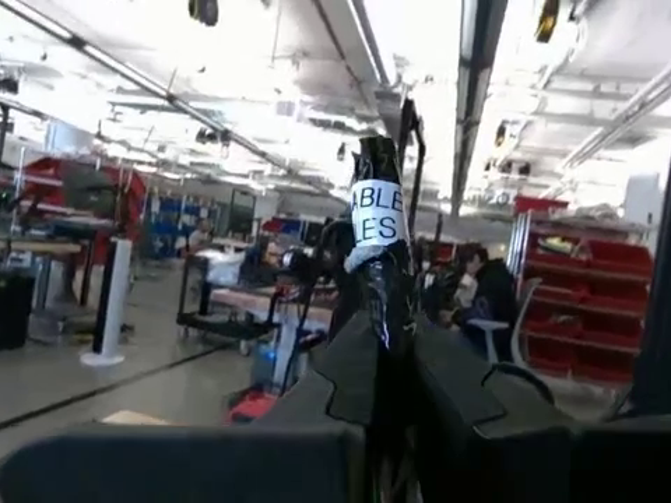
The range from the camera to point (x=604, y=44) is 11ft.
